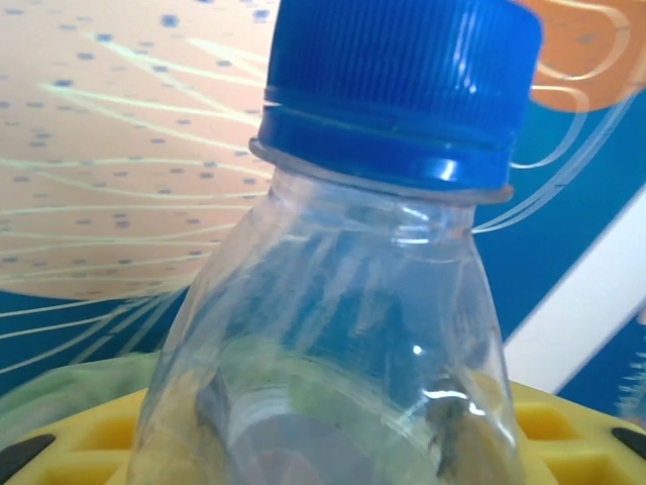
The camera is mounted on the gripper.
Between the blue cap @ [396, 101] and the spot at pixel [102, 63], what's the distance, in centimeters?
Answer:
It's about 11.5 cm.
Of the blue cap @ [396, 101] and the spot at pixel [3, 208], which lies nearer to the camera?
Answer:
That would be the blue cap @ [396, 101].
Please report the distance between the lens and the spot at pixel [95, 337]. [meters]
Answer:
Looks like 0.181 m.
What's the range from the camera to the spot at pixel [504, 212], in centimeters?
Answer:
The depth is 23.2 cm.
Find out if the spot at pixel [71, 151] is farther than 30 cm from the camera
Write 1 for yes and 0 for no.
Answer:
0
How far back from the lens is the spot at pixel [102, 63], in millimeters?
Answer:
132 mm, roughly.
